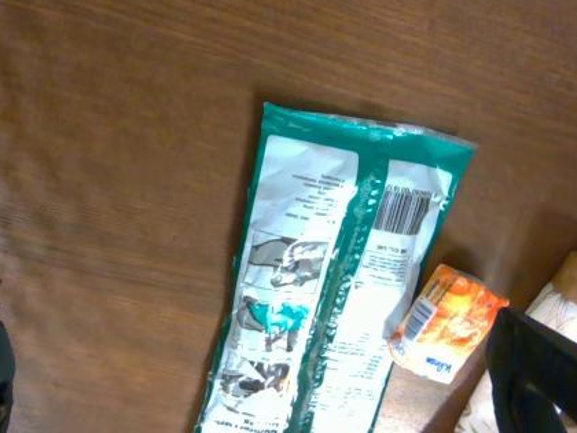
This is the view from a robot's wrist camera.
Would at least one of these be false in the camera view: 'the barcode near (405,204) is left of the gripper', 'the gripper is right of the barcode'? Answer: Yes
If the items were listed from top to bottom as they appear in the image, would the green-and-white plastic packet near (356,179) come after the orange packet near (441,330)? Answer: No
If the orange packet near (441,330) were slid straight up to the top edge of the photo, would it still be in the left half? Answer: No
When laying out callouts, which side of the barcode, right or left, is farther from the gripper? Answer: Right
